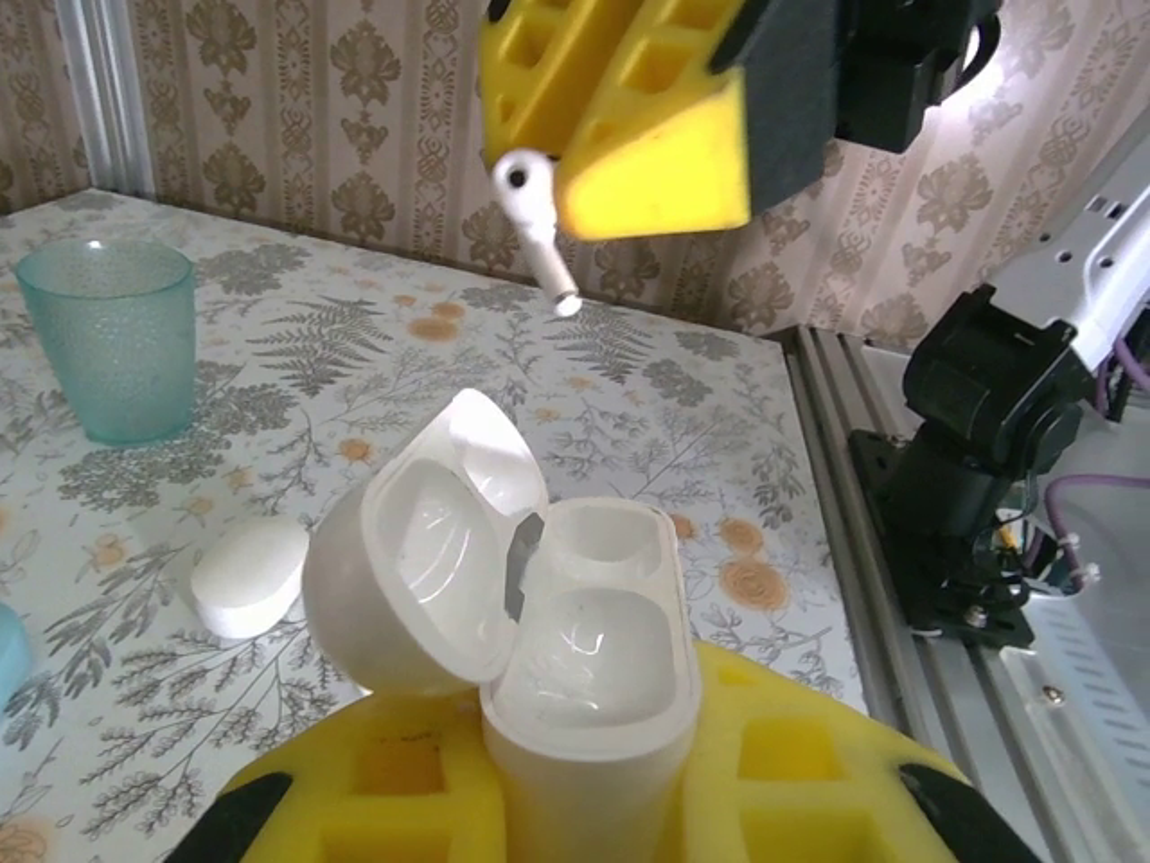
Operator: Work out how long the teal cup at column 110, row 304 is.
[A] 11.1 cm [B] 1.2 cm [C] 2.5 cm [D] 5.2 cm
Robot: [A] 11.1 cm
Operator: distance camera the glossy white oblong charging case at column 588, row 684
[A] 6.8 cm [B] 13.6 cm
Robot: [A] 6.8 cm
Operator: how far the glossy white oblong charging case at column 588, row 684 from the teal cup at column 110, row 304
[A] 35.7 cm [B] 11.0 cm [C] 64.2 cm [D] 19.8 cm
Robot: [A] 35.7 cm
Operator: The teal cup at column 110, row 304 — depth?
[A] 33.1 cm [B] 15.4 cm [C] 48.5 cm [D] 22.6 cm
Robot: [A] 33.1 cm
